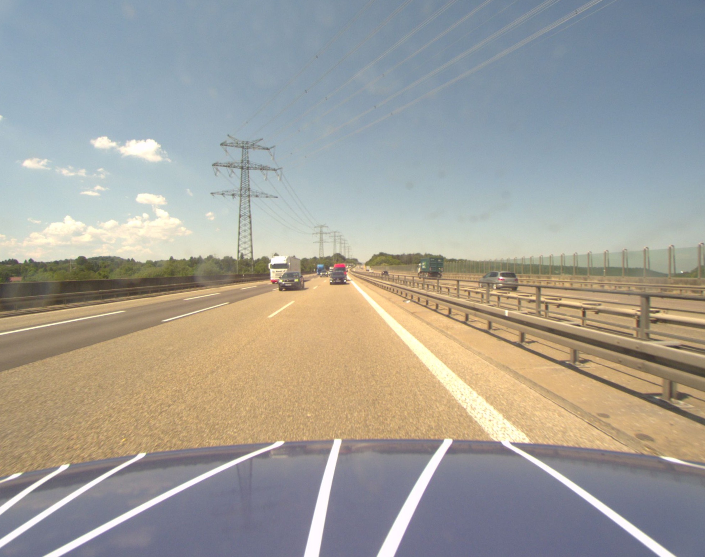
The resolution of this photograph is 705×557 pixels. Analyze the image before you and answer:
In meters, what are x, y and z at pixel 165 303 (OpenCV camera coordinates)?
(-11.12, 1.51, 18.81)

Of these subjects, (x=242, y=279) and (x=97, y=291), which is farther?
(x=242, y=279)

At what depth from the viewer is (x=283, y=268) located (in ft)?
146

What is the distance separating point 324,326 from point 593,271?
34.3 metres

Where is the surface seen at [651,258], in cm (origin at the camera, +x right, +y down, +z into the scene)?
(2405, -163, 2760)

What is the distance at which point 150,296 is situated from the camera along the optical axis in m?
23.8

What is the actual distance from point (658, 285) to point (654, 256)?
2.47 meters

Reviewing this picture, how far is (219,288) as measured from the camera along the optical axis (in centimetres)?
3465

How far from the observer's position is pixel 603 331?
881cm

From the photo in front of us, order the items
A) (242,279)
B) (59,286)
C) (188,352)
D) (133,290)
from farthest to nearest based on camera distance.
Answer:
(242,279)
(133,290)
(59,286)
(188,352)

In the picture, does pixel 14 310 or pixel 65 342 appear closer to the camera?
pixel 65 342

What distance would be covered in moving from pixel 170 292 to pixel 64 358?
76.7 feet

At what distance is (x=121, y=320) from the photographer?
12.4 m

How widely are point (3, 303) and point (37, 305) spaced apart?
3.13 metres

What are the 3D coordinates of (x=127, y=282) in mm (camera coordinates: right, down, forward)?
(-16794, 262, 23498)

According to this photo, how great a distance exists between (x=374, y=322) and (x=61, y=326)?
449 inches

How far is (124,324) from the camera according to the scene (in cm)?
1118

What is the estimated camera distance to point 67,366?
6.18 metres

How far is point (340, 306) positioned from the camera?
49.6 feet

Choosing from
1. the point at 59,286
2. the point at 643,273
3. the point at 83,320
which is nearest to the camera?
the point at 83,320

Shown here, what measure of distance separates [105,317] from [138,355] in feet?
29.7

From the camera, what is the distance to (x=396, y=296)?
18.9 m

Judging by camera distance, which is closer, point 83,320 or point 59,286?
point 83,320
